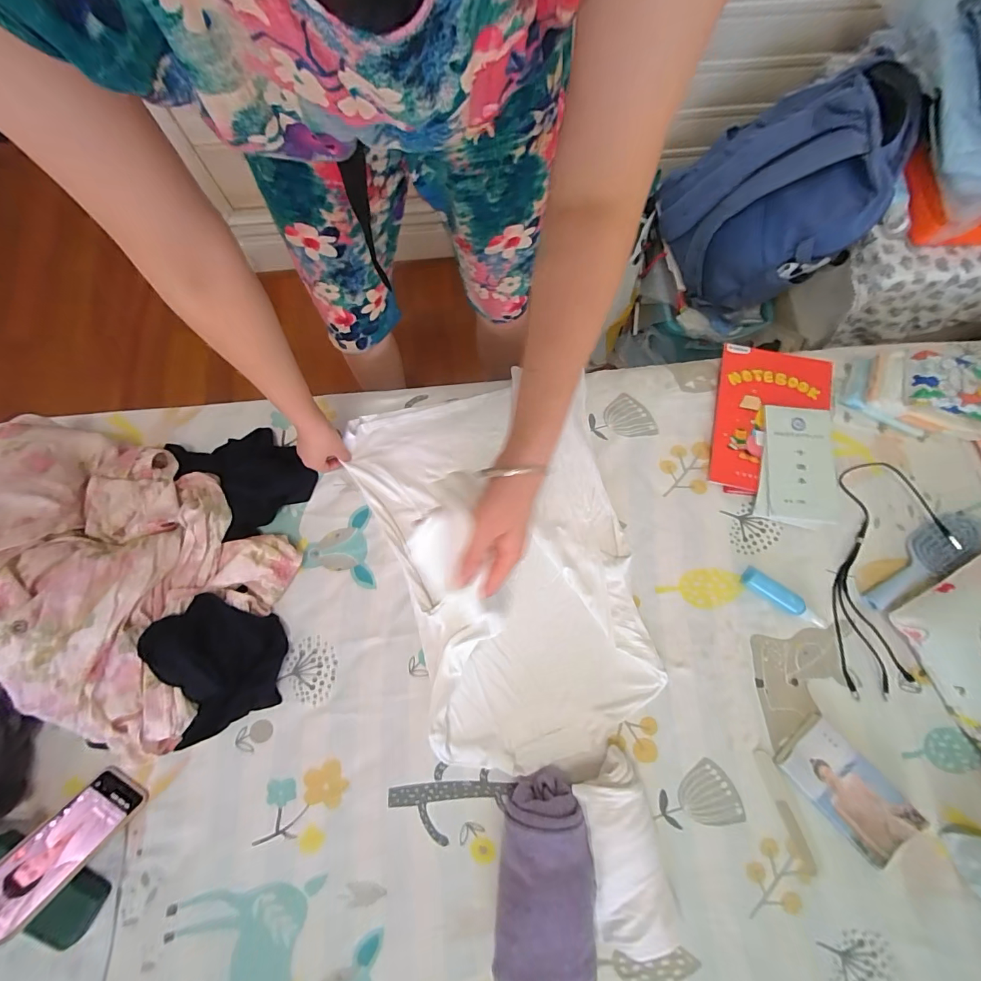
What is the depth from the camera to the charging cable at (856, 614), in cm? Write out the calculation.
Edges: (895, 466), (884, 696)
Real size across the line of sight ~ 35.6 cm
Size in pixels = sqrt((895 - 884)**2 + (696 - 466)**2) = 230 px
Focal length ~ 420 px
Distance from the camera = focal length * real size / size in pixels = 420 * 35.6 / 230 = 65.0 cm
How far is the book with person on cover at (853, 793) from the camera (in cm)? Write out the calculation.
Edges: (797, 739), (902, 844)
Real size across the line of sight ~ 20.6 cm
Size in pixels = sqrt((902 - 797)**2 + (844 - 739)**2) = 148 px
Distance from the camera = focal length * real size / size in pixels = 420 * 20.6 / 148 = 58.5 cm
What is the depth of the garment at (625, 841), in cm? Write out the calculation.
Edges: (609, 746), (645, 962)
Real size across the line of sight ~ 28.2 cm
Size in pixels = sqrt((645 - 609)**2 + (962 - 746)**2) = 219 px
Distance from the camera = focal length * real size / size in pixels = 420 * 28.2 / 219 = 54.1 cm
